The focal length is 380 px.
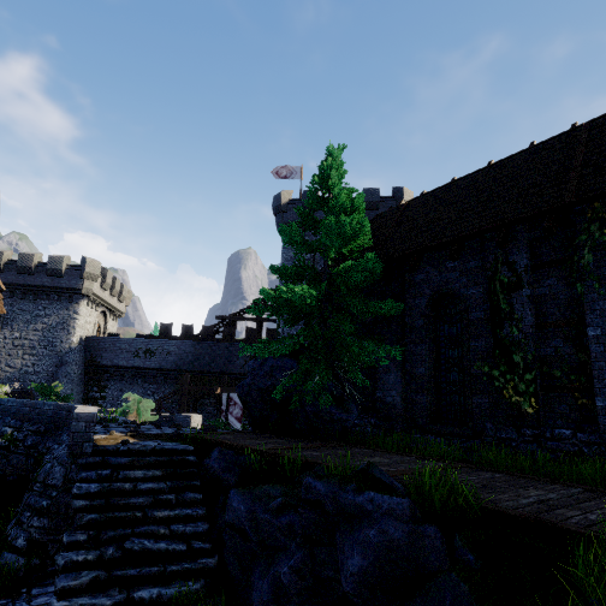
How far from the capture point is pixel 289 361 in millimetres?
11886

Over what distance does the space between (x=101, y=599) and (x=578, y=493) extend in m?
6.87

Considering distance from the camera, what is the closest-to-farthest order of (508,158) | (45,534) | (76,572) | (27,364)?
(76,572) < (45,534) < (508,158) < (27,364)

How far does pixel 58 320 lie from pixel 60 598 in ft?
109

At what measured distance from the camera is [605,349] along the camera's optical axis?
27.9 ft

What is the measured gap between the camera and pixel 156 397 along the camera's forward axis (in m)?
33.0

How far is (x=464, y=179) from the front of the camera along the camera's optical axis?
13.8 m

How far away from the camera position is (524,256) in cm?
1017

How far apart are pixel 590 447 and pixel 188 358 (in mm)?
29767

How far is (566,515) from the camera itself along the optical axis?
4.47 m

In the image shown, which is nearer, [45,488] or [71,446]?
[45,488]

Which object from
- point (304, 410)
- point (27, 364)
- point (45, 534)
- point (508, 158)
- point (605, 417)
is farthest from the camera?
point (27, 364)

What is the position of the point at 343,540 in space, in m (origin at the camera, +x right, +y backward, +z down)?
(0.42, -4.12, 2.56)

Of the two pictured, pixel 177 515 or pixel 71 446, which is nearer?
pixel 177 515

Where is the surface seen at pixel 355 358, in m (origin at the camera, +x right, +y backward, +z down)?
(1.35, -10.23, 1.49)

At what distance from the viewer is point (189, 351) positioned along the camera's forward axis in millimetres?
33380

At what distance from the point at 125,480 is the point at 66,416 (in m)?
3.85

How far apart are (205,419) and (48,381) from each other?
1354 cm

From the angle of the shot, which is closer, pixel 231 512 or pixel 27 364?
pixel 231 512

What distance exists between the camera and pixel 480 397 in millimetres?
10521

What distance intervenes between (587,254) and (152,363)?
31850mm

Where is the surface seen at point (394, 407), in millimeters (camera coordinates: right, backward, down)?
(2875, -12301, 3303)

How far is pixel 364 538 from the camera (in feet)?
13.0
